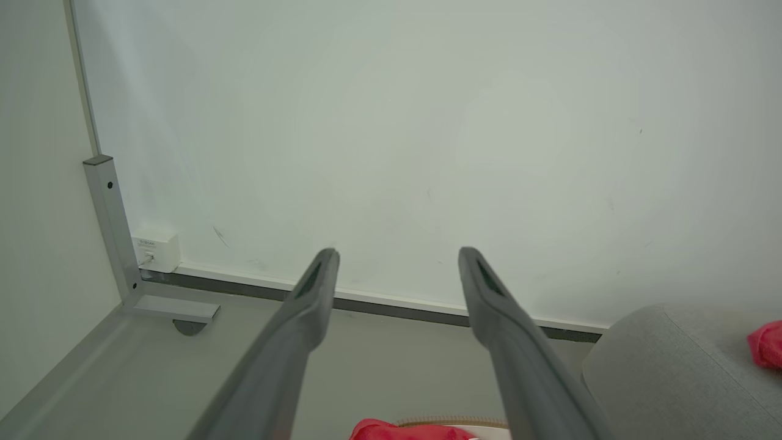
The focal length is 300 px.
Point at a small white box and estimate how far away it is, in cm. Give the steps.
Position in the image: (156, 243)
Edges: (156, 229), (156, 271)
Size in the image = 271 - 229 = 42 px
Actual size ~ 10.1 cm
Distance = focal length * actual size / size in the image = 300 * 10.1 / 42 = 72.1 cm
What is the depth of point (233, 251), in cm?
73.2
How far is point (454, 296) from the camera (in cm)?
81.2
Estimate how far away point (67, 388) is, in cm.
50.3
